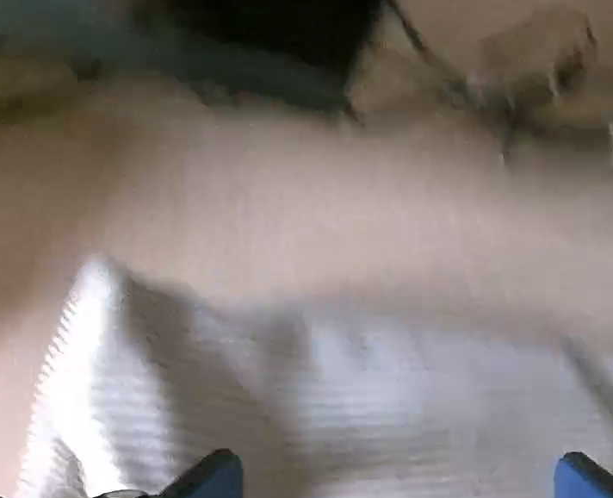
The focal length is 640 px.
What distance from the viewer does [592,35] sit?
0.450 meters

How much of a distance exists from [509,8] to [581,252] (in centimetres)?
18.4

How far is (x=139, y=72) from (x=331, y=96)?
2.84 inches

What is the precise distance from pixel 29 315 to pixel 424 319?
0.629 feet

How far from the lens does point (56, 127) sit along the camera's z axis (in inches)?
12.82

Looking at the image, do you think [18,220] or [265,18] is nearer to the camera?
[265,18]

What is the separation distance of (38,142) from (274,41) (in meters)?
0.155

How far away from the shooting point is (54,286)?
26.3cm

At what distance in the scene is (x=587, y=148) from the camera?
520 millimetres

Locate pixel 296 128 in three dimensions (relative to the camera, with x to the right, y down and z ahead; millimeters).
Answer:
(-7, -75, 402)

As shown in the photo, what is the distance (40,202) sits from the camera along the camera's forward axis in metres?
0.290

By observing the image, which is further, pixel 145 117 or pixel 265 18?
pixel 145 117

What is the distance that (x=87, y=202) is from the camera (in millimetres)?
301

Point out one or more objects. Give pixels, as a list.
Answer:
- pale cloth (326,428)

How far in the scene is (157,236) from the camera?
30.3 centimetres

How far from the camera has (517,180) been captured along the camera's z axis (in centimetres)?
46.5

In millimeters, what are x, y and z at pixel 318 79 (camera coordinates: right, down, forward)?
(4, -63, 239)

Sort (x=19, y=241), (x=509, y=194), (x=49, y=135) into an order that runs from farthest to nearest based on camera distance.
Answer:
(x=509, y=194) → (x=49, y=135) → (x=19, y=241)
